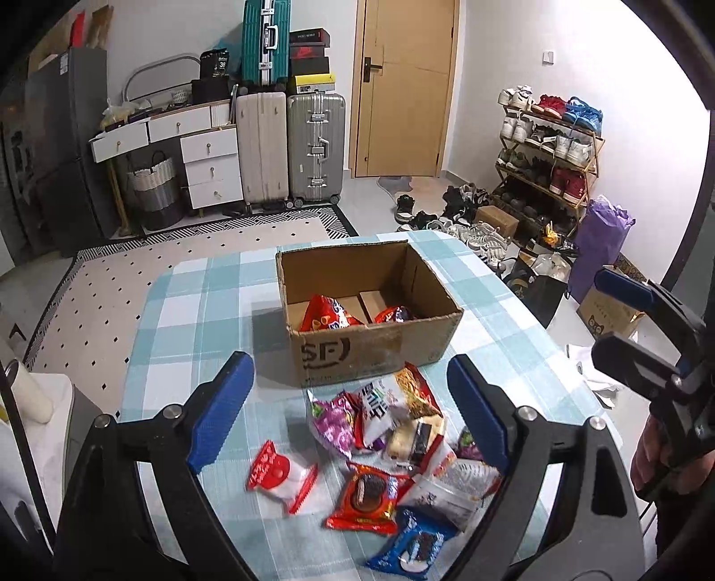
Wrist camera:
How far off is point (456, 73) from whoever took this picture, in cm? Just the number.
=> 212.8
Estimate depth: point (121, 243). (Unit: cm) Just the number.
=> 154.6
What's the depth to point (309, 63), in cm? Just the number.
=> 142.4
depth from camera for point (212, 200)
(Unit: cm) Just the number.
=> 175.2
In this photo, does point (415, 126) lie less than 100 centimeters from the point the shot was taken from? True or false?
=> false
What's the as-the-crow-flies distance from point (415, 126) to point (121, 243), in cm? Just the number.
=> 287.3
